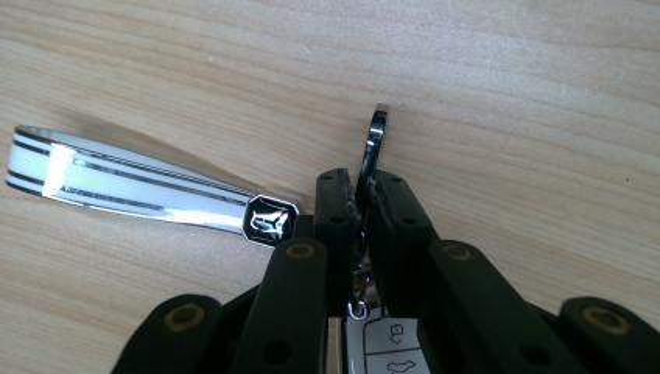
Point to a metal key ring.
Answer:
[375,147]

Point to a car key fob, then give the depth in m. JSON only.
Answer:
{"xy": [385, 346], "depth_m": 0.089}

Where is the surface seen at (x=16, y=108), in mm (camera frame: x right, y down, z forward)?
(-108, -27, 117)

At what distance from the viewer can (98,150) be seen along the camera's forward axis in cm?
11.3

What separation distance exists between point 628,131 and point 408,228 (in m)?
0.090

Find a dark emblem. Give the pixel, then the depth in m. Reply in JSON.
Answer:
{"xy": [271, 222], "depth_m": 0.107}

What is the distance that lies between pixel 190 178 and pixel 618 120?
0.141 m

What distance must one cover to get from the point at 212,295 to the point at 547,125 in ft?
0.415

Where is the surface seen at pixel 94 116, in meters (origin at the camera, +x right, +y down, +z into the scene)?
(-0.081, -0.024, 0.115)

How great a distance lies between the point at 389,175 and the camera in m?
0.107

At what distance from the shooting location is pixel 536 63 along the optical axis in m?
0.107

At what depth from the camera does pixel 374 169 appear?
105mm

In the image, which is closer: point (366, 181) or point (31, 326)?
point (366, 181)

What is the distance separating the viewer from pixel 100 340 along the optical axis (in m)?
0.124

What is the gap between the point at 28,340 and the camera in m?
0.125

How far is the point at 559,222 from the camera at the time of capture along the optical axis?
11.2cm

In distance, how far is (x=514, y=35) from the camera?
4.18 inches

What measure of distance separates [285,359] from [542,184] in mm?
101
